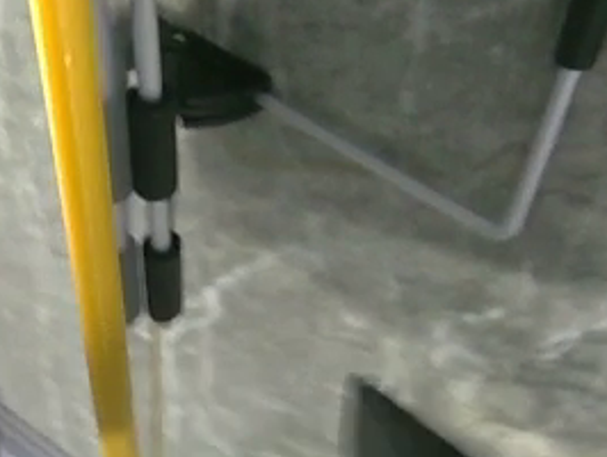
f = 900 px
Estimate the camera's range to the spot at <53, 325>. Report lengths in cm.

59.4 cm.

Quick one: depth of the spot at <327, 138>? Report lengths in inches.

12.0 in.

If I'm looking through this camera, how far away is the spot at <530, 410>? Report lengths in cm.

31.2 cm.

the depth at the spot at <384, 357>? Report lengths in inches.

13.9 in.

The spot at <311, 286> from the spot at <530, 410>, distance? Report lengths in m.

0.097 m.

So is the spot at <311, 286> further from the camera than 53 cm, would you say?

No.

